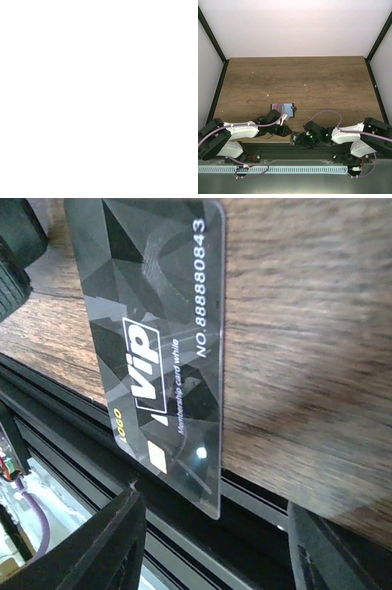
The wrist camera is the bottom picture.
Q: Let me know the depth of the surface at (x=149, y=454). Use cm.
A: Roughly 11.3 cm.
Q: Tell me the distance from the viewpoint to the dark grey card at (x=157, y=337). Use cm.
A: It's about 8.0 cm away.
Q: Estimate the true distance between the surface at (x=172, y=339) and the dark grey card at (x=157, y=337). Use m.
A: Looks like 0.006 m.
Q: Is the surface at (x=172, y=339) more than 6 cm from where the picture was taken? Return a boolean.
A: True
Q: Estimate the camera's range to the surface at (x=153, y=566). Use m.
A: Somewhere near 0.166 m.
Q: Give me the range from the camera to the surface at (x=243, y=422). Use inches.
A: It's roughly 2.8 in from the lens.
